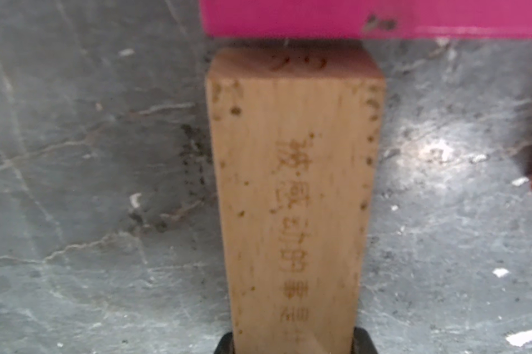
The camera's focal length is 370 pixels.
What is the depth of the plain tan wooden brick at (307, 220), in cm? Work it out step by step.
True size ≈ 2.4 cm
Edges: (220, 223), (368, 219)
Size in the image = √((368 - 220)² + (223 - 219)²) = 148 px
Depth = focal length · true size / size in the image = 370 · 2.4 / 148 = 6.0 cm
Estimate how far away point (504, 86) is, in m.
0.066
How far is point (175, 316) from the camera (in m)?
0.097
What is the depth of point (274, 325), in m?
0.075
